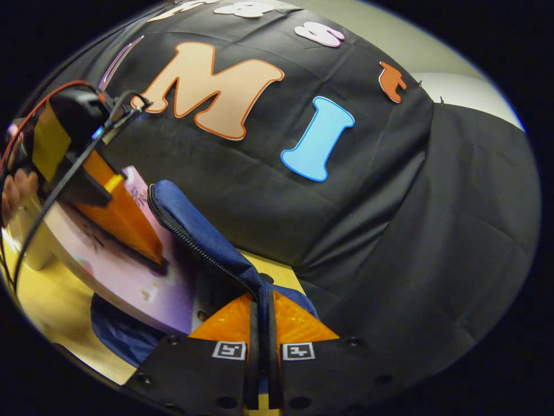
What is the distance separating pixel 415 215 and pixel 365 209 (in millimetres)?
262

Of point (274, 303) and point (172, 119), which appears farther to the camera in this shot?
point (172, 119)

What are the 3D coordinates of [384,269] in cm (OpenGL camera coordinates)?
(46.0, -28.9, -65.0)

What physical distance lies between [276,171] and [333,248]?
39.5cm

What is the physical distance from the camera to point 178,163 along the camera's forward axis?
452mm

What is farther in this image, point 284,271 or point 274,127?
point 284,271

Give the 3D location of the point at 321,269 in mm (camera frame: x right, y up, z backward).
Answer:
(183, -283, -707)

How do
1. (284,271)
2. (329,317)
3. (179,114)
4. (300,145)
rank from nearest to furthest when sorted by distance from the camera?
(179,114) < (300,145) < (284,271) < (329,317)

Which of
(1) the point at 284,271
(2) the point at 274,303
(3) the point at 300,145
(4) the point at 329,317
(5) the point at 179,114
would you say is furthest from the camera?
(4) the point at 329,317

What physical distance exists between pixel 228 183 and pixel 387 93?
2.504 ft

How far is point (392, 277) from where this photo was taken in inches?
24.10

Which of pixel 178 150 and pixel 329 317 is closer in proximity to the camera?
pixel 178 150

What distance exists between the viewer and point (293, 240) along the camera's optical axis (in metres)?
0.63

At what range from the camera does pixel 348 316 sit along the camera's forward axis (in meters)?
0.66

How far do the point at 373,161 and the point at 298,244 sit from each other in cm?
43.8

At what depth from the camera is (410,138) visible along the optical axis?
60.2cm

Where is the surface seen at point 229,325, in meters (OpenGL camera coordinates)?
(-0.026, -0.075, -0.082)

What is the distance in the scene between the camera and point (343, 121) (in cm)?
51.9

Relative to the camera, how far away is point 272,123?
473 millimetres

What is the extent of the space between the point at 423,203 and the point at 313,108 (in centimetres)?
61.6

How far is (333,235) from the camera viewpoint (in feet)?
2.14

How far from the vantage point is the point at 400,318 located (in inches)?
19.57

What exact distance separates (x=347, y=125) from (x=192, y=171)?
510 millimetres
